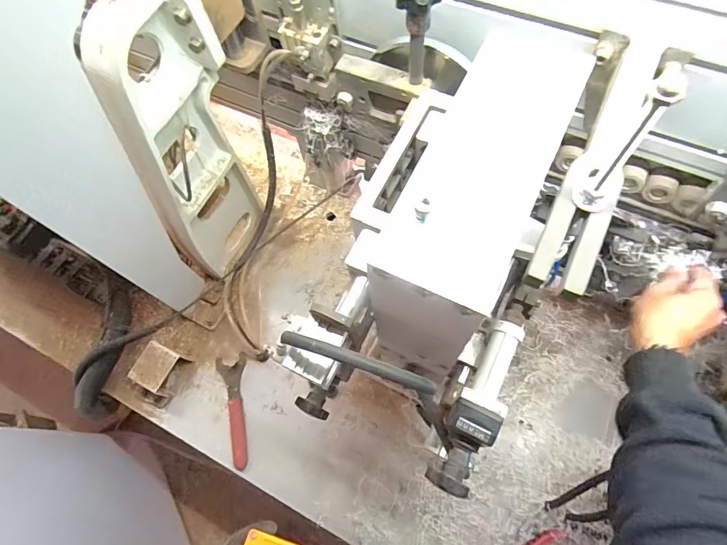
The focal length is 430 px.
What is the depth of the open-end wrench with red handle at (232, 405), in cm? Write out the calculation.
Opposite edges: (240, 354), (242, 471)
True size ≈ 23.2 cm
Size in the image = √((242 − 240)² + (471 − 354)²) = 117 px
Depth = focal length × true size / size in the image = 430 × 23.2 / 117 = 85.3 cm
